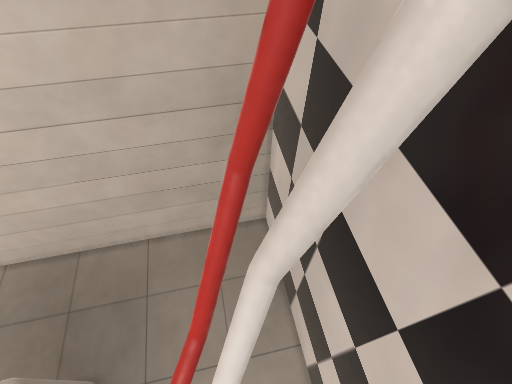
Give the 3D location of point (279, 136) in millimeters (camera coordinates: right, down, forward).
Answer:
(94, -222, 1082)

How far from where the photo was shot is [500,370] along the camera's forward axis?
0.298 m

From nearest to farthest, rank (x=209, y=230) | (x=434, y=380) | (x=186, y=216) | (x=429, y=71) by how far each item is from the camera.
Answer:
(x=429, y=71) < (x=434, y=380) < (x=186, y=216) < (x=209, y=230)

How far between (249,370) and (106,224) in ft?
3.427

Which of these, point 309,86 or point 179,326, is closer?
point 309,86

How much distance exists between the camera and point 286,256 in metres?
0.267

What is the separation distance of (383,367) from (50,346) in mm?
1544

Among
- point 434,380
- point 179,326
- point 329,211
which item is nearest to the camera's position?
point 329,211

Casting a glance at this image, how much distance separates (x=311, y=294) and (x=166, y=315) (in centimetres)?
83.8

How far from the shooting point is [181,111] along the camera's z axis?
1.009 m

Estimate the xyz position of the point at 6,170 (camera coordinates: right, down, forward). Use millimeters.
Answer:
(-971, -84, 1053)

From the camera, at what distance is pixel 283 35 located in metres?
0.273

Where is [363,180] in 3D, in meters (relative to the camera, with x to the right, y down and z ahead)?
(0.072, -0.008, 0.182)

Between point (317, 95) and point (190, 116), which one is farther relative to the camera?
point (190, 116)

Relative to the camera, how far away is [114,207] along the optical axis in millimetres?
1369

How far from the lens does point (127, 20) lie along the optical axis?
745 mm

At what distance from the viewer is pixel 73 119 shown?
3.095 feet

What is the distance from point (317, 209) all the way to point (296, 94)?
0.672 m

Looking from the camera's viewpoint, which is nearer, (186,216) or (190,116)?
(190,116)

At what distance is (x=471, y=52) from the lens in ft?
0.383

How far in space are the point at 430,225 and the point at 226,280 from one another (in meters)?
1.316

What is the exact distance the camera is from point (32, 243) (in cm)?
146.4

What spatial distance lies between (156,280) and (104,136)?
871mm
